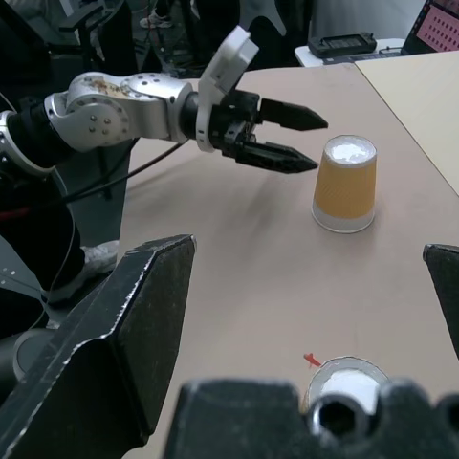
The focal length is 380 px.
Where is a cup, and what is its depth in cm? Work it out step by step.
Pixel: (344, 193)
Edge pixels: (342, 232), (346, 136)
Apparent span = √((346 − 342)² + (232 − 136)²) = 96 px
Real span ≈ 9.9 cm
Distance from the camera = focal length × real span / apparent span = 380 × 9.9 / 96 = 39.2 cm
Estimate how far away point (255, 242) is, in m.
0.39
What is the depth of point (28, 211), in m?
0.42
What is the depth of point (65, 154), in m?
0.38
